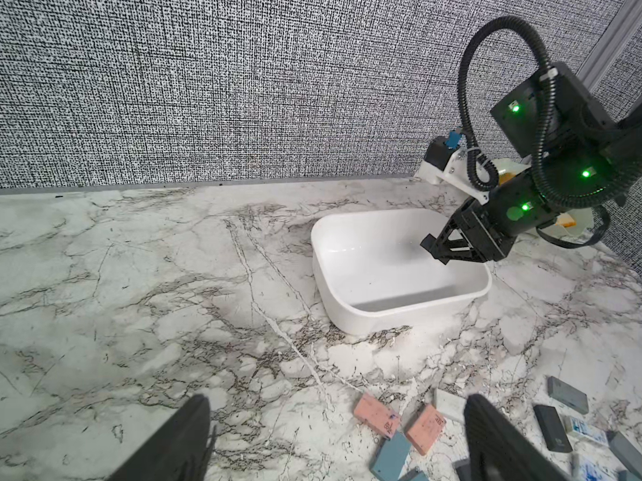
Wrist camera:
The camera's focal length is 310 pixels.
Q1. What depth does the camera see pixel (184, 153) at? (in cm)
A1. 53.0 cm

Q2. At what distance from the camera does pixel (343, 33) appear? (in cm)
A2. 49.1 cm

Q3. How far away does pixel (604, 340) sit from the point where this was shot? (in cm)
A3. 47.1 cm

